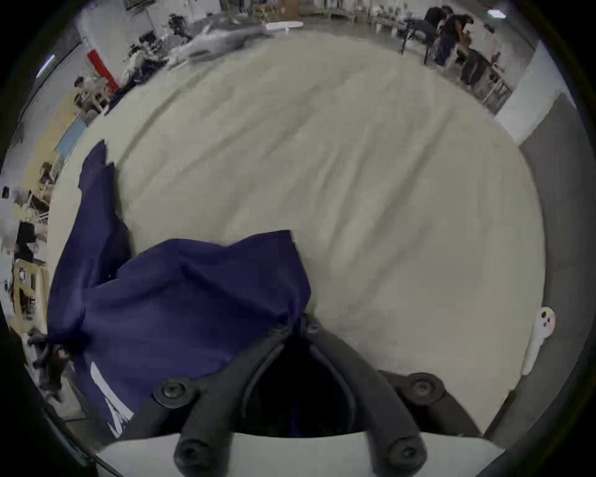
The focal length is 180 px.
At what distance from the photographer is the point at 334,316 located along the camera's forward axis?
0.126 metres

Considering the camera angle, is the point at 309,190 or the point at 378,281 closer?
the point at 378,281

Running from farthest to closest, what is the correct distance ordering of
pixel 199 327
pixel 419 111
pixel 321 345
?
pixel 419 111
pixel 199 327
pixel 321 345

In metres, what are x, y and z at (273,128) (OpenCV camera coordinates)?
(-0.028, -0.129, 0.180)

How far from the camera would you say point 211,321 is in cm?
12.5

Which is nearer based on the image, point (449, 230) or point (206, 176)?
point (449, 230)

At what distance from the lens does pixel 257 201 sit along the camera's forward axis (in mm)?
155

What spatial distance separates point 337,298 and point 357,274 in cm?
2.5

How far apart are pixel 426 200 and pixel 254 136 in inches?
7.83

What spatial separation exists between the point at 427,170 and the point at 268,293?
206 millimetres

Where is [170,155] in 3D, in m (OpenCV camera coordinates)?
(-0.179, -0.118, 0.189)

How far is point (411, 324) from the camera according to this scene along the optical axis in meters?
0.117

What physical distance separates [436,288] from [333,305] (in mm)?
97

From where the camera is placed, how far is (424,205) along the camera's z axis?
0.469 feet

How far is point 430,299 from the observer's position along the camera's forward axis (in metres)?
0.121

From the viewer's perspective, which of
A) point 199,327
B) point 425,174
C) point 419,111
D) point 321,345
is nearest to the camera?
point 321,345

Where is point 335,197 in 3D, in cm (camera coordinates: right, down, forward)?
(3.3, -3.7, 15.1)

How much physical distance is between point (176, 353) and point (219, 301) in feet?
0.251

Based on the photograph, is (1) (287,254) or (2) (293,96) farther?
(2) (293,96)

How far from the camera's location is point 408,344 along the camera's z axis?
11.3 cm

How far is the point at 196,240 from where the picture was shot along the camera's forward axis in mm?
149

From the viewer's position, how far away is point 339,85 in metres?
0.203

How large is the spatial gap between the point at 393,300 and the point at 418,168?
14.1 cm
